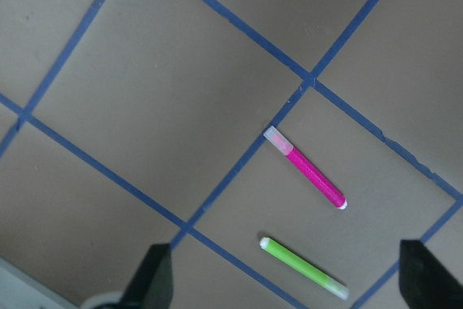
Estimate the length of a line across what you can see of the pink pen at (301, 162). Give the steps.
Physical span: about 13.5 cm
Edge pixels: (268, 129), (345, 206)
Span in pixels = sqrt((345 - 268)^2 + (206 - 129)^2) = 109 px
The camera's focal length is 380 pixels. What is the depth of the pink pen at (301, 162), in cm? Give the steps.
Depth = focal length * physical span / span in pixels = 380 * 13.5 / 109 = 47.1 cm
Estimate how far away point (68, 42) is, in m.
0.427
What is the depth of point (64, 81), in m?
0.437
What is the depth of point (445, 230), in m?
0.466
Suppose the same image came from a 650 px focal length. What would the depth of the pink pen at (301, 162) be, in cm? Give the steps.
Depth = focal length * physical span / span in pixels = 650 * 13.5 / 109 = 80.5 cm
